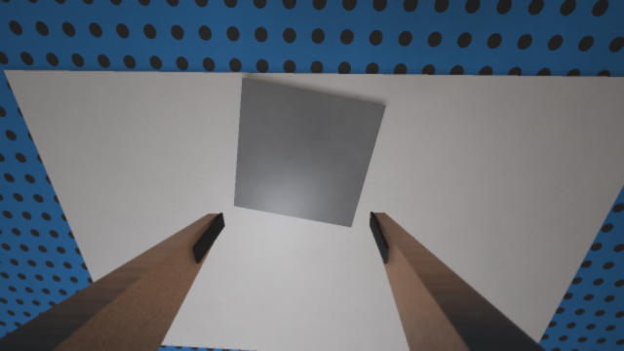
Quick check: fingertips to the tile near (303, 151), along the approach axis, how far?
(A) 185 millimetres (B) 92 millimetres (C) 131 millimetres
(B)
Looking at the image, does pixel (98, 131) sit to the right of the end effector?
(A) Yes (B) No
(B)
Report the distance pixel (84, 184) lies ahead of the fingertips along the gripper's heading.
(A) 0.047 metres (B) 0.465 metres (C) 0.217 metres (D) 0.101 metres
(D)
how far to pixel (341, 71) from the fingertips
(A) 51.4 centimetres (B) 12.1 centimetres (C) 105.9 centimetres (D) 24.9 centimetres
(B)
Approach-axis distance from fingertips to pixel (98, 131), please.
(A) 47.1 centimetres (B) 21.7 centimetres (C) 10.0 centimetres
(C)
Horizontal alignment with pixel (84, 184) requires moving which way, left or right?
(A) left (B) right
(A)
